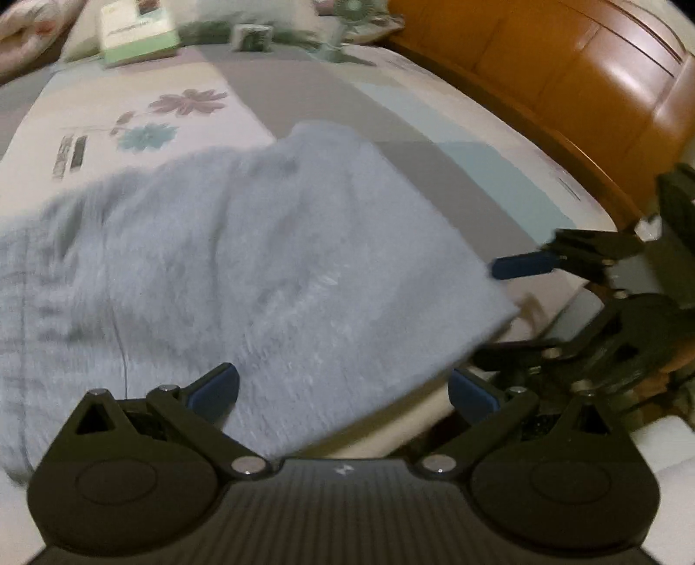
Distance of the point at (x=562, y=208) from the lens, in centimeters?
45.8cm.
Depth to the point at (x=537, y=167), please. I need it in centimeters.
Roughly 55.0cm from the viewpoint.
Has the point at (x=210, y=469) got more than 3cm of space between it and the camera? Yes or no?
Yes.
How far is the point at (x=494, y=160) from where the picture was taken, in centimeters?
Maybe 47.8cm.
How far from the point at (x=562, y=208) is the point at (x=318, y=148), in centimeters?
approx 44.1cm
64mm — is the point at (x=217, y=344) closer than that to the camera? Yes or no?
No.
